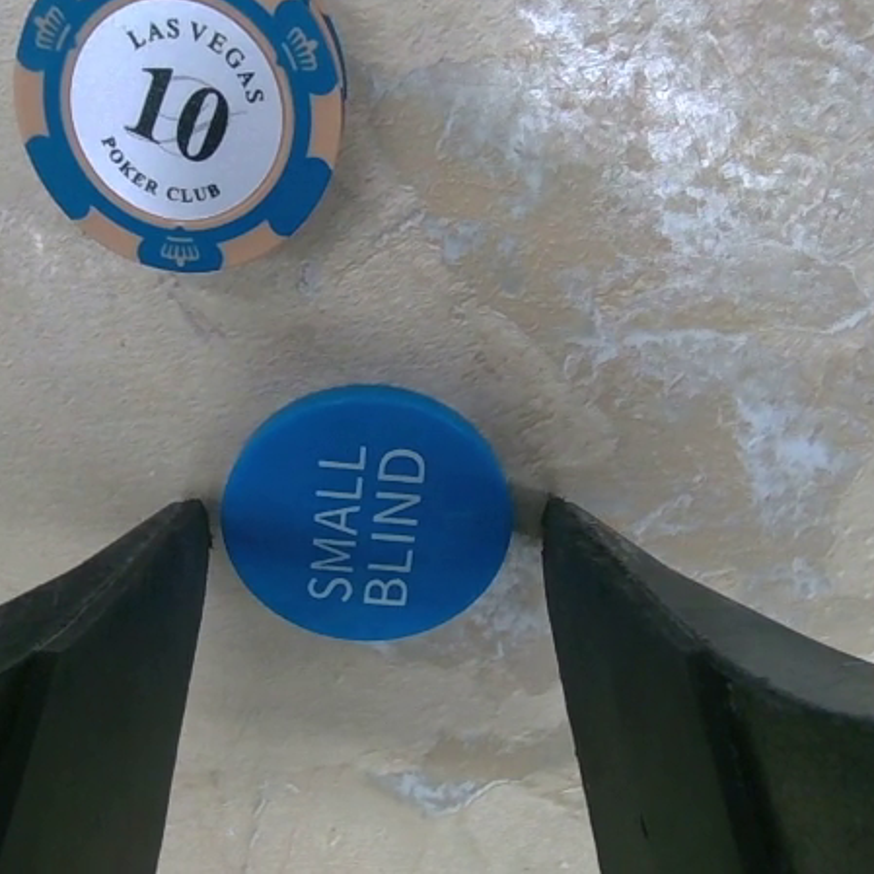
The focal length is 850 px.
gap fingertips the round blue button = 1cm
